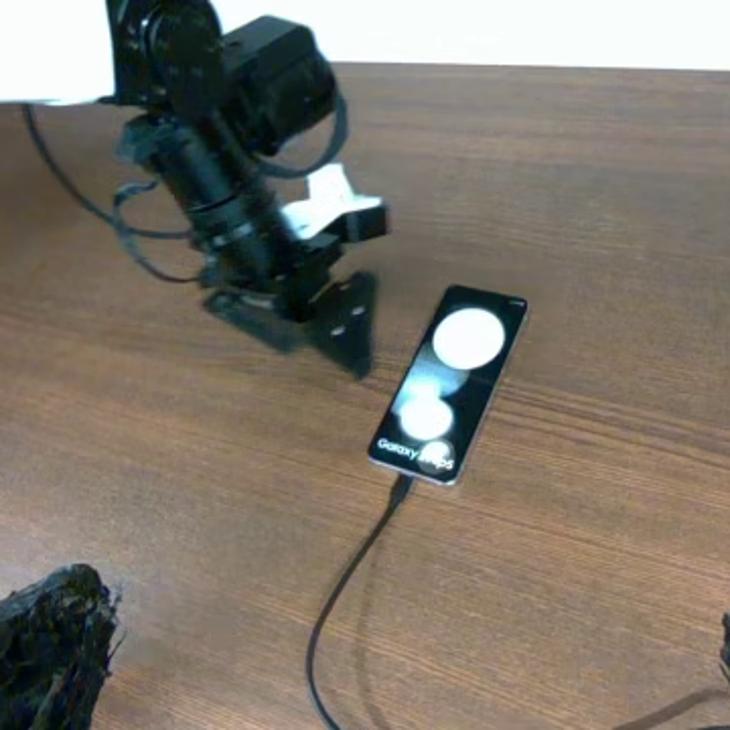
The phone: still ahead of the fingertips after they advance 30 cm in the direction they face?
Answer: yes
